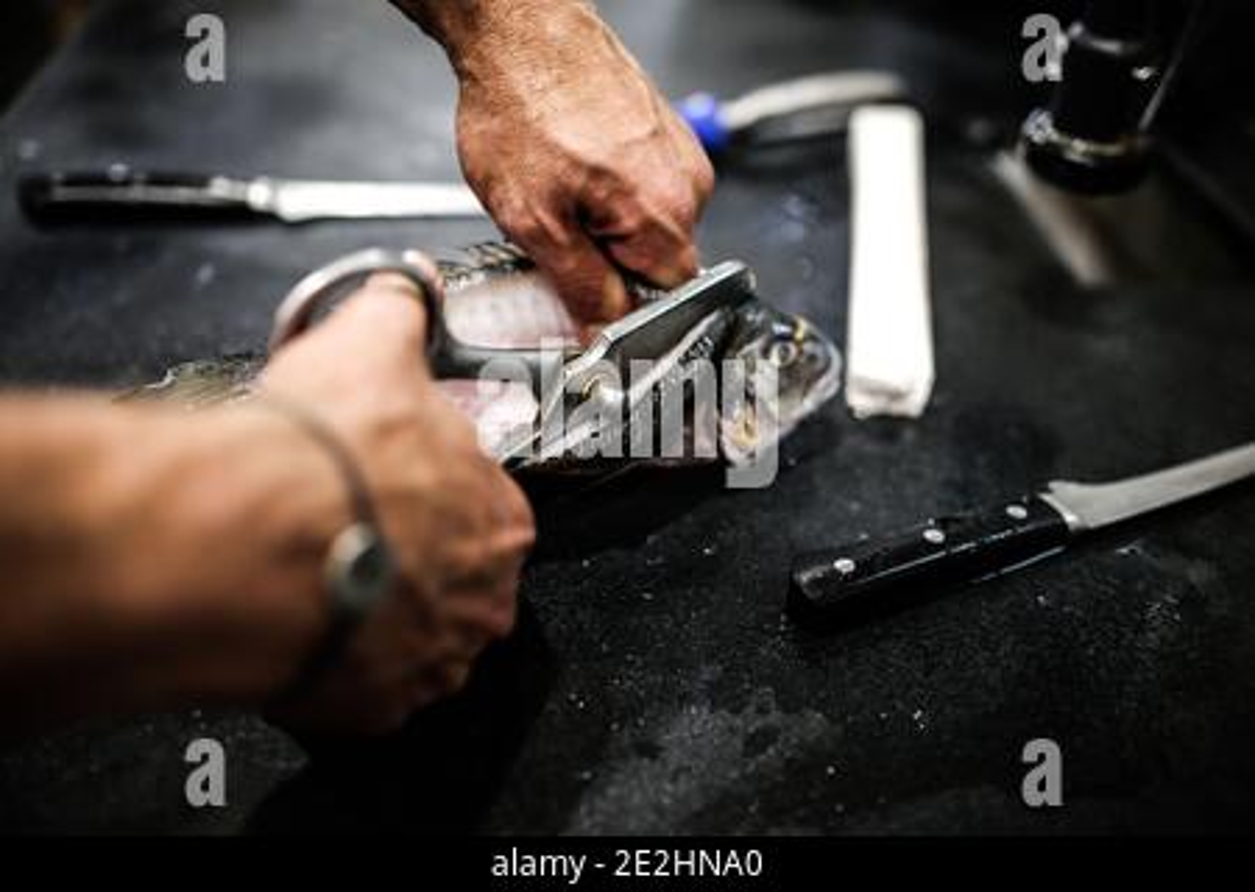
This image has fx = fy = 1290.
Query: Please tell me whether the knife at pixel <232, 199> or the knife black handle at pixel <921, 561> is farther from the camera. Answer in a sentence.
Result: That's the knife.
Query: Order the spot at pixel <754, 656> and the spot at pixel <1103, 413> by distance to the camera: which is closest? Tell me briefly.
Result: Looks like the spot at pixel <754, 656>.
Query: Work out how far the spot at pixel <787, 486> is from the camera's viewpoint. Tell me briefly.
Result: Estimated at 55.8 cm.
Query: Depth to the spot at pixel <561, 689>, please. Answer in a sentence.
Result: I'd estimate 48.2 cm.
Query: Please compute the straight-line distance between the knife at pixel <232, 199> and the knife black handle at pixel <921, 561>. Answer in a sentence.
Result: That's roughly 40.4 cm.
